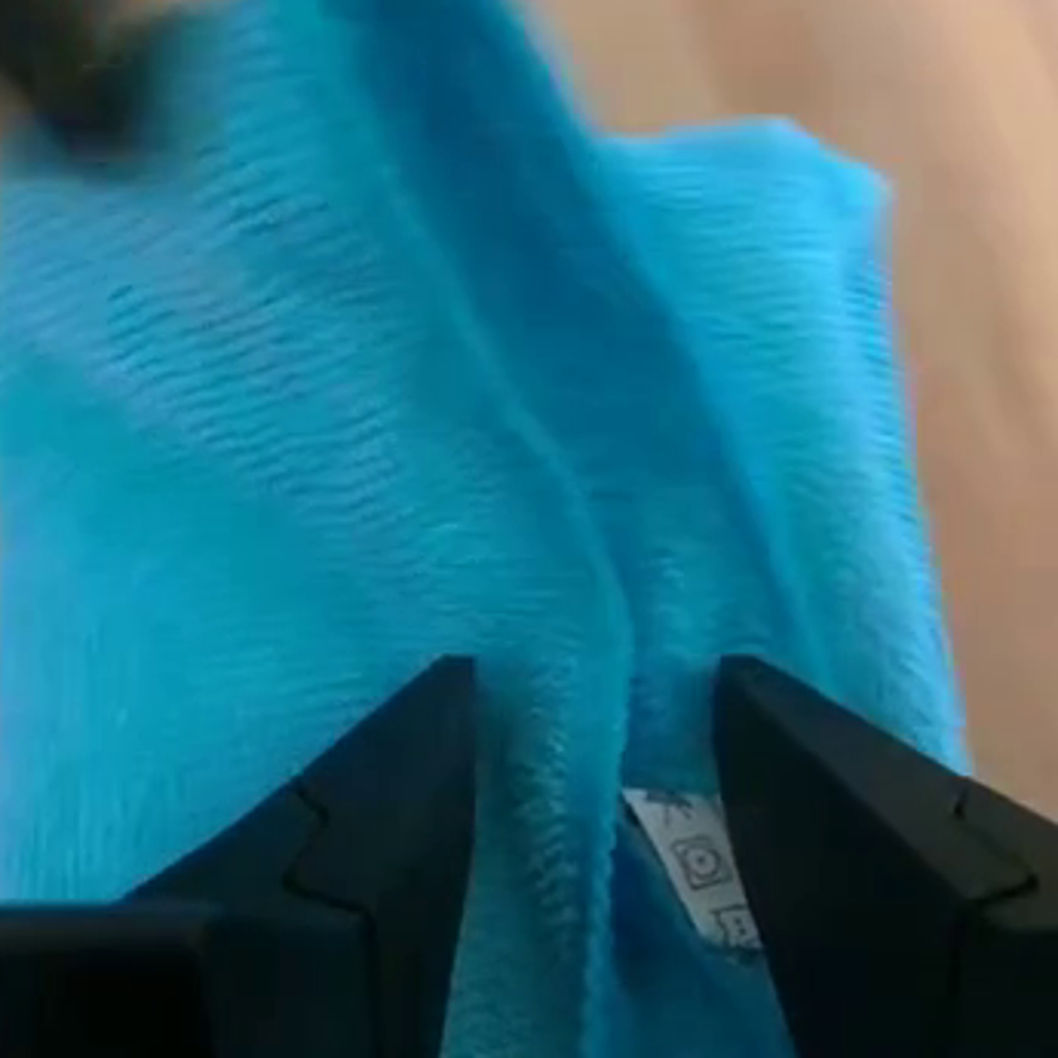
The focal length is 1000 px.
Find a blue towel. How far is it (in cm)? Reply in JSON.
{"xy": [587, 703], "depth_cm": 11.3}
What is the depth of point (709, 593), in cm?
11.6
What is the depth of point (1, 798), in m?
0.119
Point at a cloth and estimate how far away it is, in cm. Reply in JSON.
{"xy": [571, 630], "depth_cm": 11.5}
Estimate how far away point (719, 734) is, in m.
0.105
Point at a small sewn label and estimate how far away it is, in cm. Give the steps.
Pixel: (685, 866)
Opposite edges: (668, 798), (753, 951)
Span in pixels = √((753 - 668)² + (951 - 798)²) = 175 px
Real span ≈ 1.9 cm
Depth = focal length · real span / span in pixels = 1000 · 1.9 / 175 = 10.9 cm
